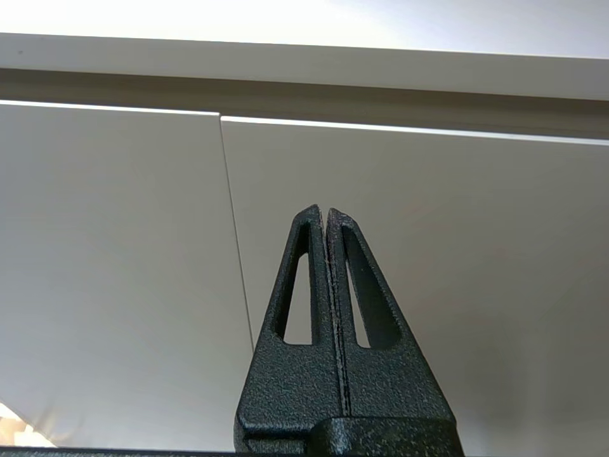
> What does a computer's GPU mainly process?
Graphics and parallel computations
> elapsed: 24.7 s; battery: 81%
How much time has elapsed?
24.7 s
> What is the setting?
It looks like an indoor spot facing pale cabinet-like panels under a light ledge.
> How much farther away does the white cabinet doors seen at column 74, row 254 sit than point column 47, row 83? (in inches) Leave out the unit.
4.6
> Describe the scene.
A black gripper with two tapered, slotted fingers points toward plain, pale flat panels that look like cabinet fronts. A light ledge runs across the top, with a shadowed gap beneath it. A small bright patch shows in the lower left corner.
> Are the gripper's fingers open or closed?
Closed
